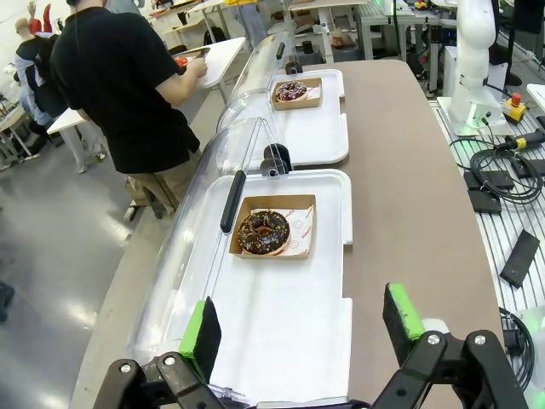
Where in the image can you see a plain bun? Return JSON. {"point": null}
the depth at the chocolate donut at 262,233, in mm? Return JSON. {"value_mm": 544}
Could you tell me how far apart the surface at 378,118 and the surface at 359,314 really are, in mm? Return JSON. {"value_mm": 517}
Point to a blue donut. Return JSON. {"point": null}
